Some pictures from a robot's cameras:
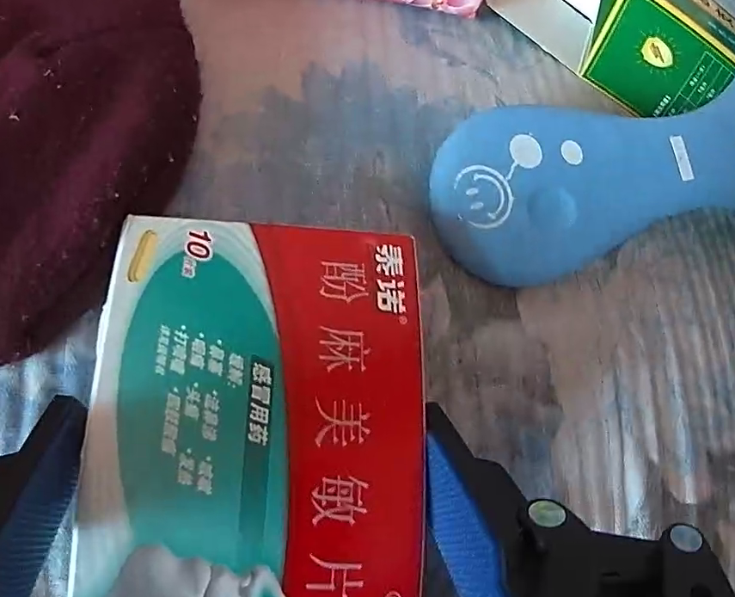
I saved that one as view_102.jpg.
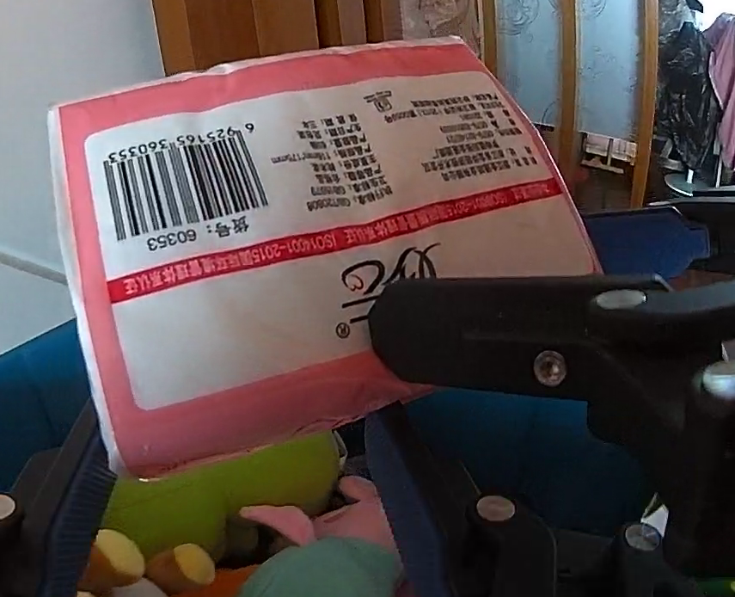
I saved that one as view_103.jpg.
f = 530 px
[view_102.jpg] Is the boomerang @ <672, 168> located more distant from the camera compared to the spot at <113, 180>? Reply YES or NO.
YES.
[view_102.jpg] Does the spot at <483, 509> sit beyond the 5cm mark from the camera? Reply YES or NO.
YES.
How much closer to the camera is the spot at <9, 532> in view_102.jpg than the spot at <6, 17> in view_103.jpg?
36.9cm.
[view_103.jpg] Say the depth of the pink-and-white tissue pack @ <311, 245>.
11.3cm.
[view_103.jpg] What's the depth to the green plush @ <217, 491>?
34.5cm.
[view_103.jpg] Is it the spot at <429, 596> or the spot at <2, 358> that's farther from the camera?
The spot at <2, 358>.
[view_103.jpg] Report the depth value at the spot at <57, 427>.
37.1cm.
